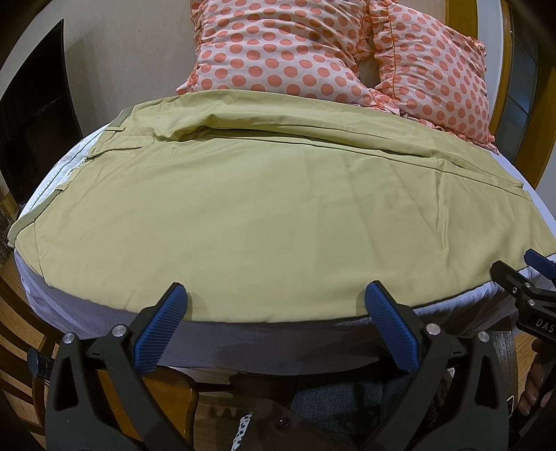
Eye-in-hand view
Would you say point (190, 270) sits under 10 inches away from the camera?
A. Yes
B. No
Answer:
A. Yes
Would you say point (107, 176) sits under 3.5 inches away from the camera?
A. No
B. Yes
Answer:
A. No
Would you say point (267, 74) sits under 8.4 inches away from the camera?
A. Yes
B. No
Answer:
B. No
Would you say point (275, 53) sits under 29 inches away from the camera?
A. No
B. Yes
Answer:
B. Yes
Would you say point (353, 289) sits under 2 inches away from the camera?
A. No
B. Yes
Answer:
A. No
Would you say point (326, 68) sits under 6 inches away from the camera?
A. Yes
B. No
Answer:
B. No
